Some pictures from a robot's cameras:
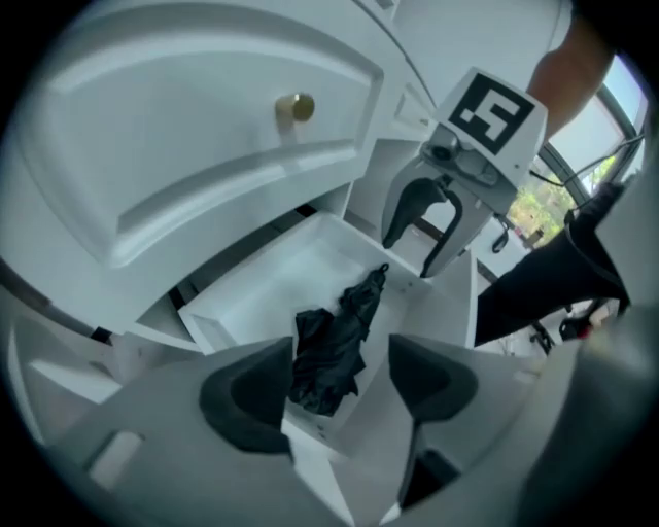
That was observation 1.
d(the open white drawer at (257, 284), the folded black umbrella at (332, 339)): 18.4 cm.
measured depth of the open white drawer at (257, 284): 29.9 cm.
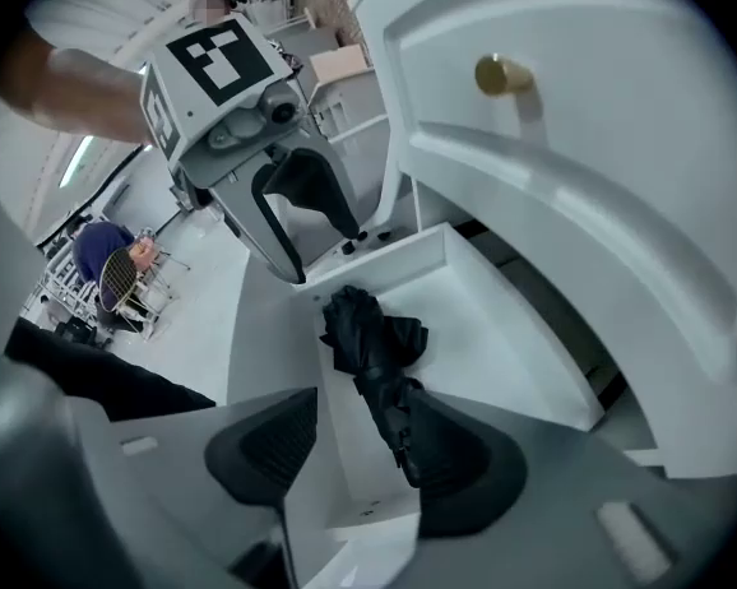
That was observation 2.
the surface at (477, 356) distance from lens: 25.8 cm.
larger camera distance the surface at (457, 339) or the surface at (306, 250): The surface at (306, 250).
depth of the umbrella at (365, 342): 25.1 cm.
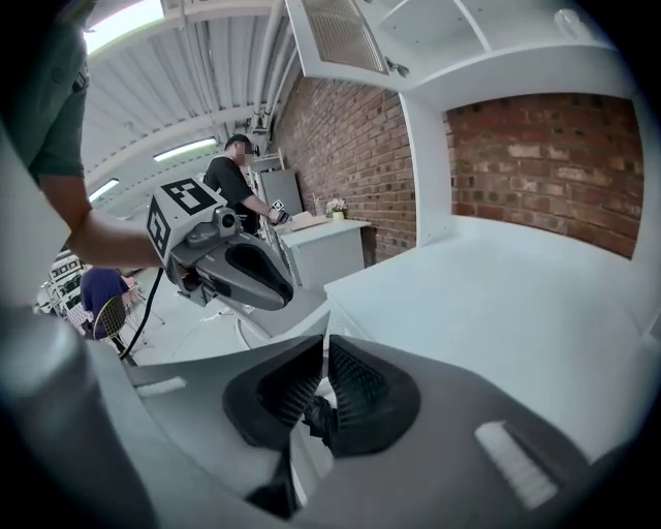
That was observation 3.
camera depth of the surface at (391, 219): 93.0 cm.
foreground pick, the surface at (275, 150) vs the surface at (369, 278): The surface at (369, 278).
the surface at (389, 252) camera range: 104.7 cm.
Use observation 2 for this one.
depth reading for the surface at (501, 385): 22.5 cm.
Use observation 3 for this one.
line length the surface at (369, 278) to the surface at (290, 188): 219.7 cm.
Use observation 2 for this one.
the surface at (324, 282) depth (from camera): 31.8 cm.
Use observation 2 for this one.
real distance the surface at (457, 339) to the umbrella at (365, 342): 14.5 cm.
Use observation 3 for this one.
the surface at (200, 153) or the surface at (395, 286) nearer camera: The surface at (395, 286).
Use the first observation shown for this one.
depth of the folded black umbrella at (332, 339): 23.7 cm.
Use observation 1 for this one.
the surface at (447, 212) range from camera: 93.6 cm.
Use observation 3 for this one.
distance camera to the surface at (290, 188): 215.9 cm.
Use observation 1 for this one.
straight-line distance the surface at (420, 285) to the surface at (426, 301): 3.8 cm.
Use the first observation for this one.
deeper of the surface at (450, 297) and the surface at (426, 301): The surface at (426, 301).
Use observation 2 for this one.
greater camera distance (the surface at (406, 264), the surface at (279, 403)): The surface at (406, 264).
